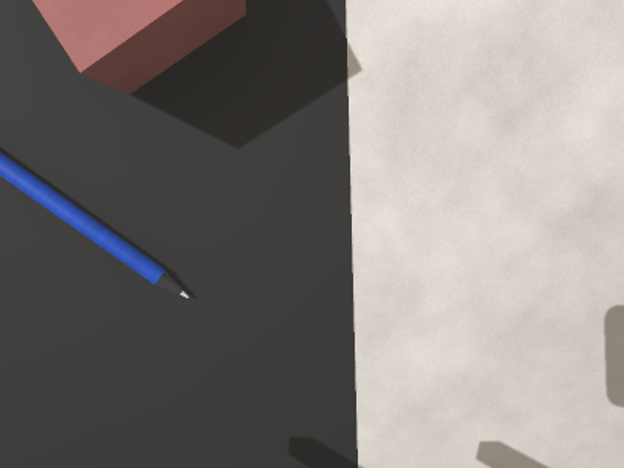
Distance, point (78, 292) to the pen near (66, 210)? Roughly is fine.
about 40 mm
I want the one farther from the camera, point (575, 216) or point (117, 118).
point (575, 216)
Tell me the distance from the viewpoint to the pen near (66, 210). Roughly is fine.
about 186 mm
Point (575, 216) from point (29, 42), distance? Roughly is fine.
about 243 mm
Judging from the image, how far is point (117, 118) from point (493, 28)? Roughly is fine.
about 157 mm
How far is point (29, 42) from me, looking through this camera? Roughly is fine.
about 181 mm
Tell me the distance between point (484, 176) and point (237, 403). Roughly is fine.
about 154 mm
